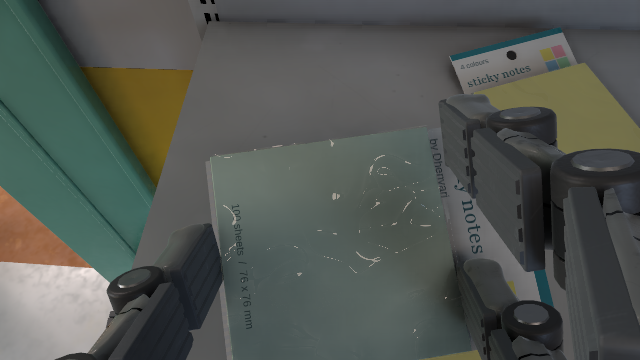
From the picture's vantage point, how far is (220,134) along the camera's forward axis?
0.313 metres

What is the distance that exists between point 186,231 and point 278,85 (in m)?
0.195

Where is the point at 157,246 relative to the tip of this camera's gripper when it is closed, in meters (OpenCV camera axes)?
(-0.092, 0.014, 0.128)

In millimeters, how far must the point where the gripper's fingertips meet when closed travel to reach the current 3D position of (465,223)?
59

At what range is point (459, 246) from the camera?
176mm

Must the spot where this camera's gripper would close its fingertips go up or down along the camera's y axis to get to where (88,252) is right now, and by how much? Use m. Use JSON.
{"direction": "down", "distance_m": 0.131}

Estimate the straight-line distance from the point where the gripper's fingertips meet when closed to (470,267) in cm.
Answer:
4.5

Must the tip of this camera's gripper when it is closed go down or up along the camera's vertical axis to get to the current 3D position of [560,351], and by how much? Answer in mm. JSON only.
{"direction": "down", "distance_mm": 20}

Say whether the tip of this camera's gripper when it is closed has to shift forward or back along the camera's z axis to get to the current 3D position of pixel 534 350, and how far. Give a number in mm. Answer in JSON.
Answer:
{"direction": "back", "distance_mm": 25}

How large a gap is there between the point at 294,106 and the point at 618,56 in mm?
217

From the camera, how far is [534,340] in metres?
0.124

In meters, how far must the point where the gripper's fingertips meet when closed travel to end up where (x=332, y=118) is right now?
0.181

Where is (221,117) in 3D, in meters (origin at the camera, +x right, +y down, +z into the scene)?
(-0.063, -0.040, 0.320)

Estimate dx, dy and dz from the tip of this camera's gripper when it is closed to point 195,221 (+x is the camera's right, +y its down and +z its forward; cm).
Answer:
(-7.3, 0.0, 13.5)

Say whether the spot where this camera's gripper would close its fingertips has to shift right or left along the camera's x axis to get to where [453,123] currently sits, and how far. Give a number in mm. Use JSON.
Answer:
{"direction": "right", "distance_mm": 31}

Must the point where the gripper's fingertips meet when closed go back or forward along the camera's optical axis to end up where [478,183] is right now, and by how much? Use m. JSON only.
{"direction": "back", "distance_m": 0.033}

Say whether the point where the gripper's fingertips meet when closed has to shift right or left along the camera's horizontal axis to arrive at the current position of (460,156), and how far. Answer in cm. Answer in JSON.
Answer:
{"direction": "right", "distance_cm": 3.3}

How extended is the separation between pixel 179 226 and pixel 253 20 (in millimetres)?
170

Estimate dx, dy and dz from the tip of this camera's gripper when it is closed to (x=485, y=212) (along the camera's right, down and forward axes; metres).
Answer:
(0.033, -0.016, -0.035)

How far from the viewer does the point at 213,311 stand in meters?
0.252
